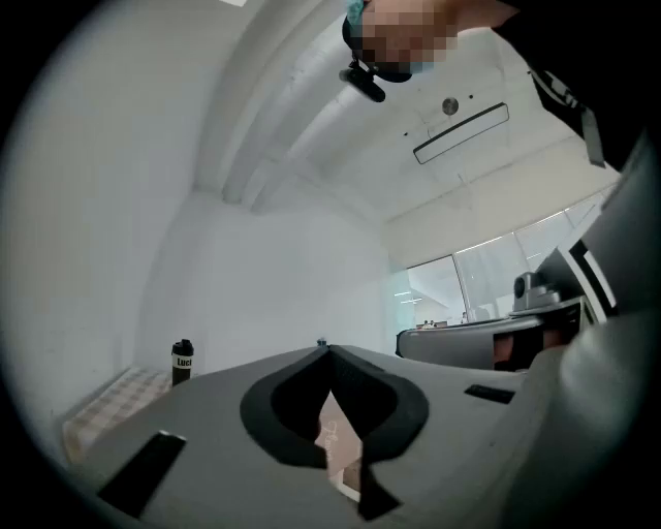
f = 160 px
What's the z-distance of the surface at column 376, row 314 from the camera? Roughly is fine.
Somewhere near 1.8 metres.
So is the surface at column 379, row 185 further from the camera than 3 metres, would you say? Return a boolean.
False
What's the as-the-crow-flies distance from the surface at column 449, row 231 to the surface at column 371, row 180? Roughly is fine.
That's roughly 1.6 metres.
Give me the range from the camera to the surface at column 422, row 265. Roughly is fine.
About 2.5 metres.
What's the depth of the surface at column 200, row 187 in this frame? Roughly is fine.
0.8 metres from the camera.
